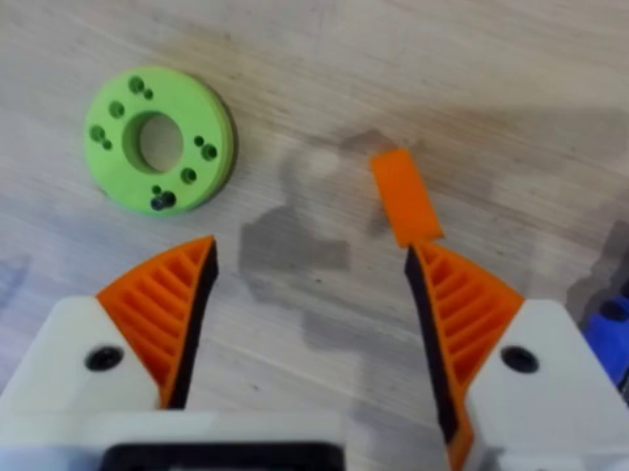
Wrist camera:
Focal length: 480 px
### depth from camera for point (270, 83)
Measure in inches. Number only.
11.2

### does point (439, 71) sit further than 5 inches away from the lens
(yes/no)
yes

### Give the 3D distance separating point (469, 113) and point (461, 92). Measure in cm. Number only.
1.3

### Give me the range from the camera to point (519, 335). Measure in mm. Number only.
124

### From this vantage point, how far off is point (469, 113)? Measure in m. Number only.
0.281

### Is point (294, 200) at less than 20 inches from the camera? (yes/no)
yes

